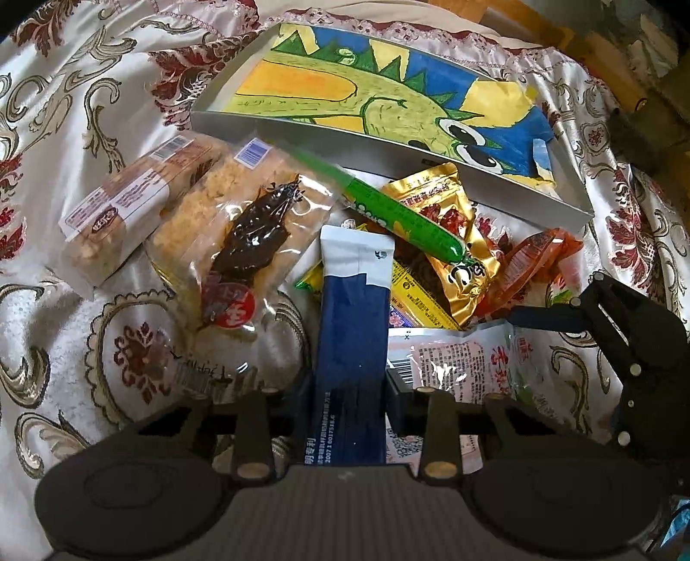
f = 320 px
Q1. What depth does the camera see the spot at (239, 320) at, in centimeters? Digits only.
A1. 14.7

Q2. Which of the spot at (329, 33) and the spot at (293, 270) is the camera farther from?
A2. spot at (329, 33)

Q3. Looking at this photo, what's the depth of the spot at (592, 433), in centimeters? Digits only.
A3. 16.9

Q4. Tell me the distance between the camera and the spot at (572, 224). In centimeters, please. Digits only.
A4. 23.6

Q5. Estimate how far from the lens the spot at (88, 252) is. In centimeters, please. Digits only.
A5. 11.3

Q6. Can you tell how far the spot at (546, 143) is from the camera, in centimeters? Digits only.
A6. 29.4

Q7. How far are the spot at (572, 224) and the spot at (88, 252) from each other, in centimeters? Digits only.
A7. 35.6

